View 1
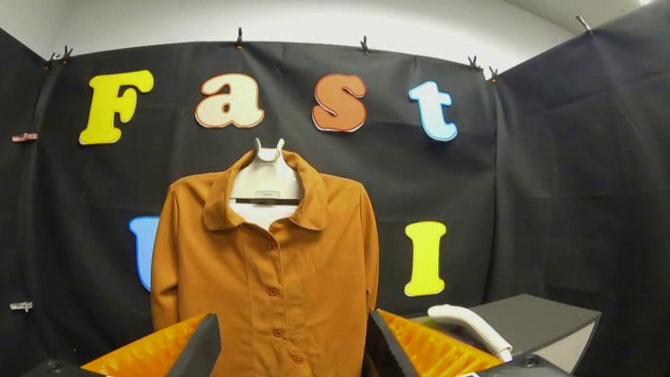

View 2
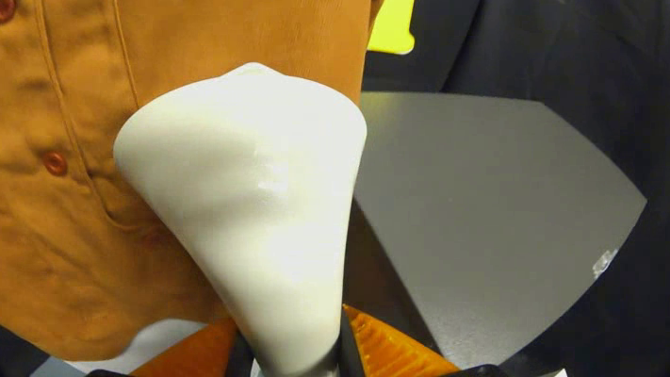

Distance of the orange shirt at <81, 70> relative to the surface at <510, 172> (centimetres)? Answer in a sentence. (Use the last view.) Measured point to point, the surface at <510, 172> and the orange shirt at <81, 70> are 34.5 cm apart.
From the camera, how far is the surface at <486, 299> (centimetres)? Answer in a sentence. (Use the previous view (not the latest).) The surface at <486, 299> has a depth from the camera of 118.1 cm.
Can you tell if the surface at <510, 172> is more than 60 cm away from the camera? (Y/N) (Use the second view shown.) N.
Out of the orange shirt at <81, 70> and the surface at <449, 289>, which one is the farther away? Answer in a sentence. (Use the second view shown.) Of the orange shirt at <81, 70> and the surface at <449, 289>, the one farther from the camera is the surface at <449, 289>.
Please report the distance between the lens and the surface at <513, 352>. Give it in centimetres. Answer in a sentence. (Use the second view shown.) Measured from the camera, the surface at <513, 352> is 15.3 cm away.
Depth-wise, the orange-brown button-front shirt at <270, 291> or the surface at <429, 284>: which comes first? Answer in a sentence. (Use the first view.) Looking at the orange-brown button-front shirt at <270, 291> and the surface at <429, 284>, the camera sits closer to the orange-brown button-front shirt at <270, 291>.
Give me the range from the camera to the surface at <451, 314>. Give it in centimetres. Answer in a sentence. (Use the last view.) The surface at <451, 314> lies at roughly 16.6 cm from the camera.
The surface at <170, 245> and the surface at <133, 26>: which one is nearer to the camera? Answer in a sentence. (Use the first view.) Of the two, the surface at <170, 245> and the surface at <133, 26>, the one nearest the camera is the surface at <170, 245>.
